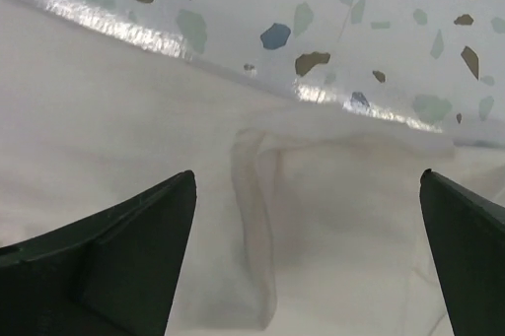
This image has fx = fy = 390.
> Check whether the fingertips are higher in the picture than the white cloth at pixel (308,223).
Yes.
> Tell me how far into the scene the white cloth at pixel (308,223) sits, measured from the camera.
8.3 inches.
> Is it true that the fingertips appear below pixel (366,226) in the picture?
No.
